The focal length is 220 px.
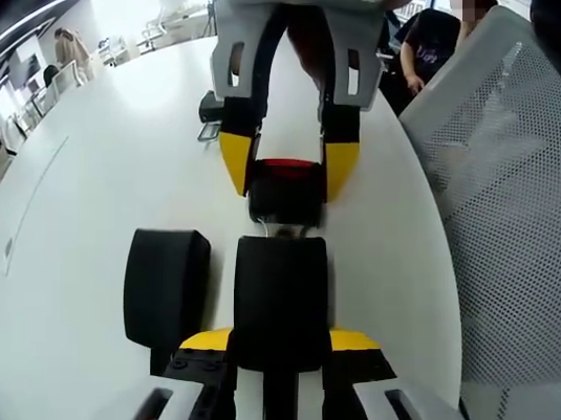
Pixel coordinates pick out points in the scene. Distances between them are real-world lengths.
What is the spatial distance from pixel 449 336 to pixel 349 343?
9.8 cm

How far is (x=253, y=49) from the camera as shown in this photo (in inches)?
3.88

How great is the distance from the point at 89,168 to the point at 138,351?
21.7cm

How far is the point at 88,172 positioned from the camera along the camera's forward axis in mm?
185

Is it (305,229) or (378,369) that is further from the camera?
(305,229)

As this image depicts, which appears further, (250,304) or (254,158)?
(254,158)

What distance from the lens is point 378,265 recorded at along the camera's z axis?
0.133 metres

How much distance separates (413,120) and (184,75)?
1.139ft

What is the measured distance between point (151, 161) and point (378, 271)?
0.214 meters

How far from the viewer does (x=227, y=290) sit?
0.412 feet

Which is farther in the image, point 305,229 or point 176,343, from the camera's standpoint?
point 305,229

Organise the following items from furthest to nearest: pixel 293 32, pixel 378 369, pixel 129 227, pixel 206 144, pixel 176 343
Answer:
1. pixel 206 144
2. pixel 129 227
3. pixel 293 32
4. pixel 176 343
5. pixel 378 369

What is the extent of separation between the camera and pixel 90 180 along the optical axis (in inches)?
6.99

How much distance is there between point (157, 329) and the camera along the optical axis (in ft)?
0.298

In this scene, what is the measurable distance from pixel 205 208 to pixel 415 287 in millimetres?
160

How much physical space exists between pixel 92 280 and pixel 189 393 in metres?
0.145

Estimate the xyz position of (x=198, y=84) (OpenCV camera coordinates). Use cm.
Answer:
(-11.6, -18.3, 26.6)

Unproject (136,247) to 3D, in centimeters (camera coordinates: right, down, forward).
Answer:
(-8.5, 2.1, 10.9)

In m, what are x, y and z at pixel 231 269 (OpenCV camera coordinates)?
(-0.031, 0.037, 0.133)

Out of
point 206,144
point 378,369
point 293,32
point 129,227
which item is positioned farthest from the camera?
point 206,144

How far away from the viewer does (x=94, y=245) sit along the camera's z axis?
0.138 metres

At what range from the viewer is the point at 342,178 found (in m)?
0.138

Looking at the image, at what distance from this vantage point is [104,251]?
136mm
